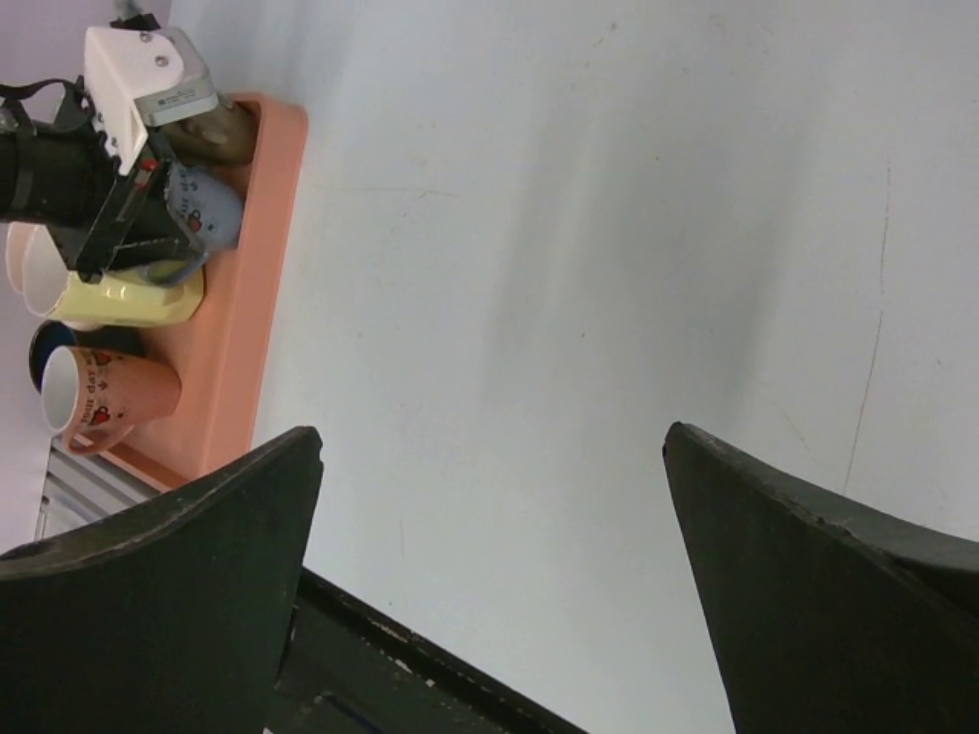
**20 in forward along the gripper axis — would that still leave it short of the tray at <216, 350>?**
No.

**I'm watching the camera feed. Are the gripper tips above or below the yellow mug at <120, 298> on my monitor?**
Below.

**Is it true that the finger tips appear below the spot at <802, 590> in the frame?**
No.

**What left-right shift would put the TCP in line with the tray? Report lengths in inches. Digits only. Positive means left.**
9.5

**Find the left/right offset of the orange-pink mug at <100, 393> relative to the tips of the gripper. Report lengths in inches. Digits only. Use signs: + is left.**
12.3

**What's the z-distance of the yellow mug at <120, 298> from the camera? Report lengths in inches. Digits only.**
17.4

